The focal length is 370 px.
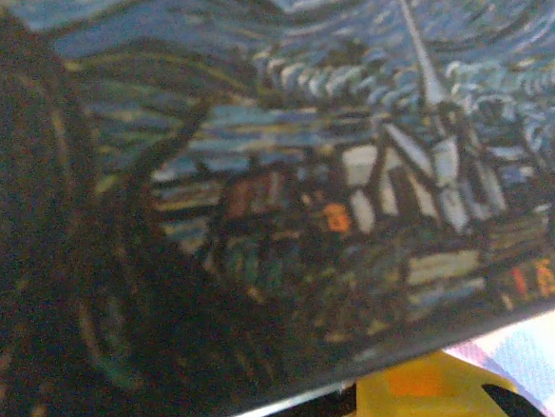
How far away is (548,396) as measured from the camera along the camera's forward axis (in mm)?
528

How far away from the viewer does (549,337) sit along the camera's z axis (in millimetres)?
530

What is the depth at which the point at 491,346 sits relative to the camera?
59.1 centimetres

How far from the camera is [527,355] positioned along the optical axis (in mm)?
550
